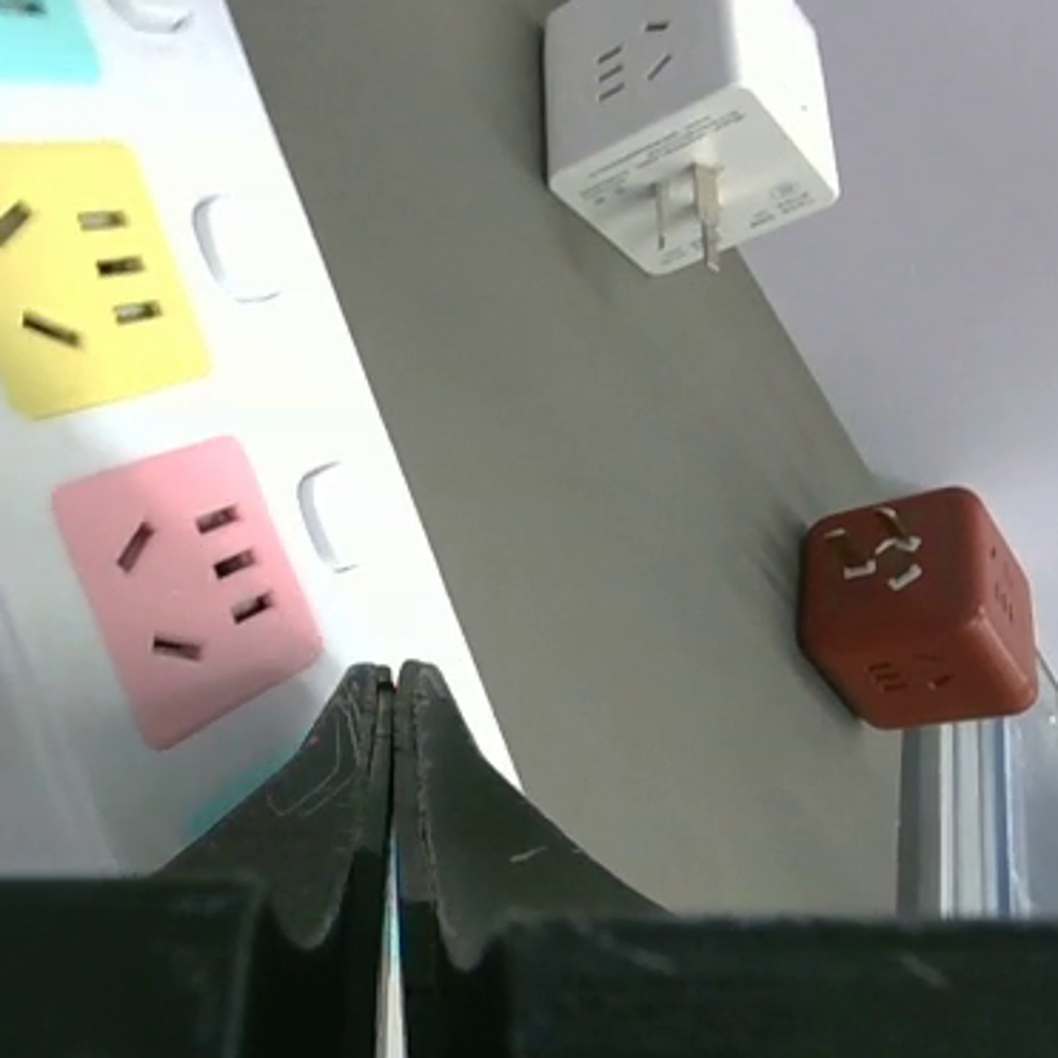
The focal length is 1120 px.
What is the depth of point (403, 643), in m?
0.17
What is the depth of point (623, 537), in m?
0.29
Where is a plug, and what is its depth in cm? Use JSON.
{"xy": [685, 86], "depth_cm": 27.4}
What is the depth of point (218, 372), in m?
0.15
